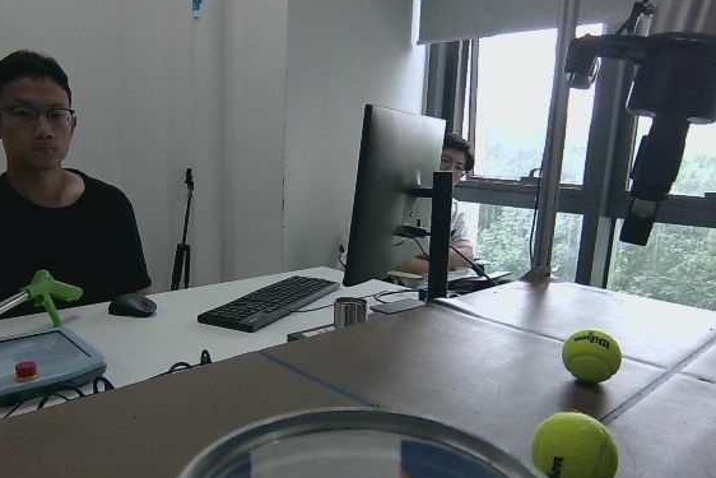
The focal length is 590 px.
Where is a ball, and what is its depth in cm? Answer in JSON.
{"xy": [573, 449], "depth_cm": 48.1}
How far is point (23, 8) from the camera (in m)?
2.040
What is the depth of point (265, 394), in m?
0.682
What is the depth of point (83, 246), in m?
1.374
